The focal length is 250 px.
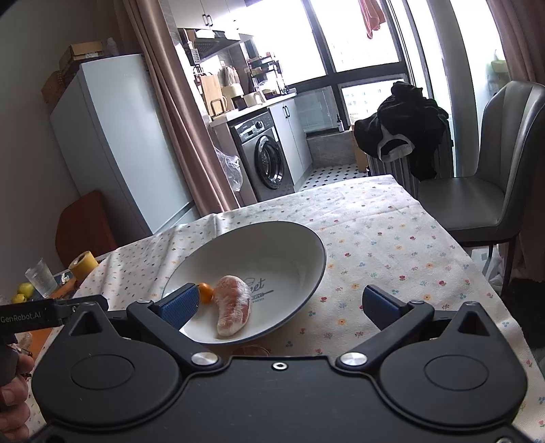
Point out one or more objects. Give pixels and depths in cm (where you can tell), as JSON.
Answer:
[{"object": "glass", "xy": [41, 277]}, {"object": "wrapped pink pomelo wedge", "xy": [233, 308], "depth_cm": 24.2}, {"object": "grey chair", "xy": [494, 191], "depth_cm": 71.3}]

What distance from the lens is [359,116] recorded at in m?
2.373

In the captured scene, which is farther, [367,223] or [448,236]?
[367,223]

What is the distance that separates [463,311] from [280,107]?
7.593 ft

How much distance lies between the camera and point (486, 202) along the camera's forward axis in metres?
0.684

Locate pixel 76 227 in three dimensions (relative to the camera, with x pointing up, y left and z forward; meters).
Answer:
(-0.005, 0.979, 0.932)

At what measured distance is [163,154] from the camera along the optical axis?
3.480 feet

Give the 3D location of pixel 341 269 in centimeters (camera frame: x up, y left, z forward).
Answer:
(-4.9, -7.0, 27.8)

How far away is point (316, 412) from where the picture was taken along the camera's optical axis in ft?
0.130

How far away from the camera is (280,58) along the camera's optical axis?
230.0 cm

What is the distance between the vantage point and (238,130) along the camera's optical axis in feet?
5.110

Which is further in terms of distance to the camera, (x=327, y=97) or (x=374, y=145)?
(x=327, y=97)

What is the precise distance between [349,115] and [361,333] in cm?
263.2

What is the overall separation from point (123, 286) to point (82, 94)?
0.885 meters

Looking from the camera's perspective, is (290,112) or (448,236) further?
(290,112)

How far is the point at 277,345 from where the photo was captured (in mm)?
217

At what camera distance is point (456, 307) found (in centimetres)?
18.0

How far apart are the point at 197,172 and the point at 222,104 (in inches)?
27.51
